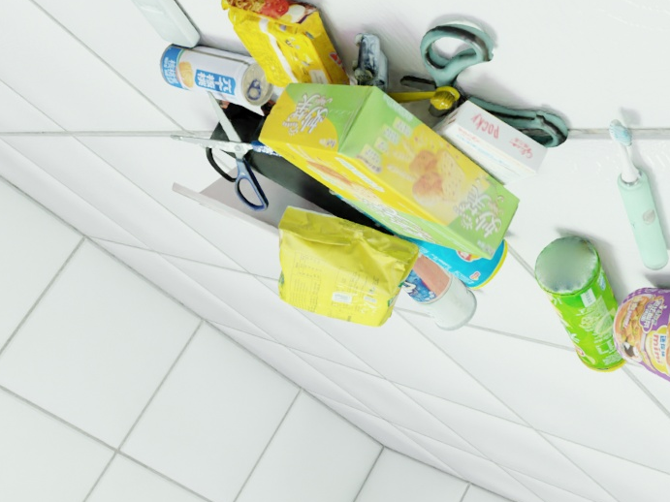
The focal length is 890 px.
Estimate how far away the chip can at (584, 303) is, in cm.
101.5
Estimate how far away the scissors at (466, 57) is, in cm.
78.1
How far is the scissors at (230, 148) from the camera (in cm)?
100.4
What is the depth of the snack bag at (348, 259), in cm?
106.3
